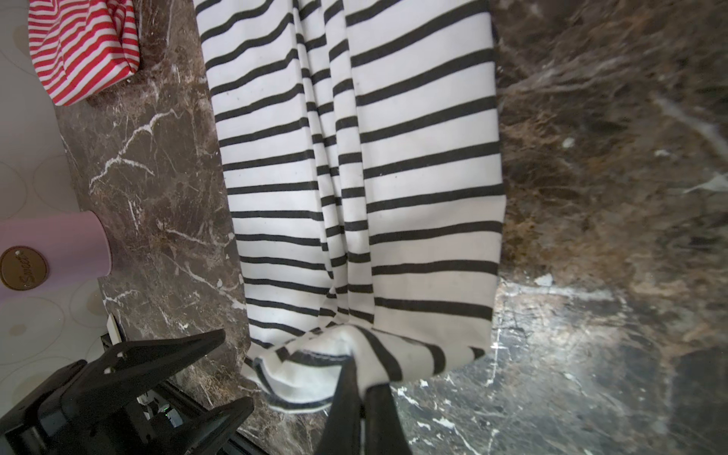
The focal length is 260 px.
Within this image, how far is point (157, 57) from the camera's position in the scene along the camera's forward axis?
245mm

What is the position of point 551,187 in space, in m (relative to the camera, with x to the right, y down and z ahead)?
(0.083, -0.016, 0.113)

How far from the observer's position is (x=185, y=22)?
0.215 meters

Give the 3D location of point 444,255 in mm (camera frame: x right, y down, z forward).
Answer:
(41, 14, 131)

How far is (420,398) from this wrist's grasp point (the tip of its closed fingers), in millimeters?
99

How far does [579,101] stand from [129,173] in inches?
17.43

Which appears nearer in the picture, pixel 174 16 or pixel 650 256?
pixel 650 256

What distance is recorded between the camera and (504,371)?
0.137 m

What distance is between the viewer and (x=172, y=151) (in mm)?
262

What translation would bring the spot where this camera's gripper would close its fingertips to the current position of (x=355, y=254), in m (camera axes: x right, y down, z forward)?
(-0.004, -0.034, 0.063)

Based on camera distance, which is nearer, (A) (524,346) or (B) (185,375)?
(A) (524,346)

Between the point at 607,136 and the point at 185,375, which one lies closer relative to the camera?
the point at 607,136

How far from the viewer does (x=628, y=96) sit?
0.315 feet

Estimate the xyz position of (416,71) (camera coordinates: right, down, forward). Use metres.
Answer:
(0.025, -0.070, 0.124)

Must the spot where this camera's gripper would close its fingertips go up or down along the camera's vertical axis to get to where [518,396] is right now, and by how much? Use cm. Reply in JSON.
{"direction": "down", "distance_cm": 3.5}

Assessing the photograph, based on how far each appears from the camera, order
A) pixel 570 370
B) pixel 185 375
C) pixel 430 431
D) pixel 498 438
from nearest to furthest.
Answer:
pixel 570 370, pixel 498 438, pixel 430 431, pixel 185 375

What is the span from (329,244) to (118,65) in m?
0.278

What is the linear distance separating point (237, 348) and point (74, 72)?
32.4 centimetres

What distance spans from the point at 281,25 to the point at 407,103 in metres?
0.100

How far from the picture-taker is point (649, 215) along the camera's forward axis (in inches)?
3.90

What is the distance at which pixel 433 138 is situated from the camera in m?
0.126

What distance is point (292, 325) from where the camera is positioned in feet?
0.670

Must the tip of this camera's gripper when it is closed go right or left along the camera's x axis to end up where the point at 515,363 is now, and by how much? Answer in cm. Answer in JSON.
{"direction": "right", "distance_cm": 8.0}

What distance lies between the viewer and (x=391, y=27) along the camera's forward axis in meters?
0.125

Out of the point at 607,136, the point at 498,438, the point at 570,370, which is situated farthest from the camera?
the point at 498,438

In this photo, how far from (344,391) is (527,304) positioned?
10.0 cm

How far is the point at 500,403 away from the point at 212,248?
0.266 meters
